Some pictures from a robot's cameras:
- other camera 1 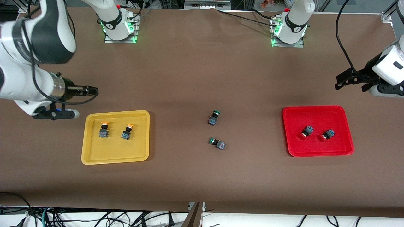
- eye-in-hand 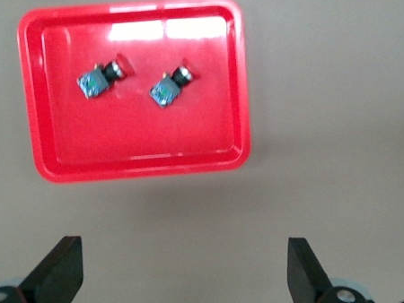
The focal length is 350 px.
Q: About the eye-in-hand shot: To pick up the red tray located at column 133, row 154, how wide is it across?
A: 13.1 in
